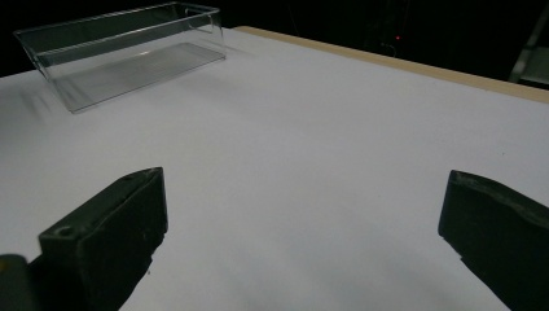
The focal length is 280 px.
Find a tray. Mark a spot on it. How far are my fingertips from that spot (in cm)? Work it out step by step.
Where the fingertips would meet: pixel (296, 171), depth ≈ 11.2 cm
Tray: pixel (122, 53), depth ≈ 37.1 cm
Ahead = object depth - fingertip depth = 37.1 - 11.2 = 25.9 cm
Right of the fingertips ≈ -21.0 cm
Down from the fingertips ≈ -14.1 cm
Distance = sqrt(ahead^2 + right^2 + down^2) = sqrt(25.9^2 + (-21.0)^2 + (-14.1)^2) = 36.2 cm
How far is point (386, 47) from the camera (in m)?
1.400
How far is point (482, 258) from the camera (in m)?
0.076
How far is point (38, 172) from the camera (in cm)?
27.1
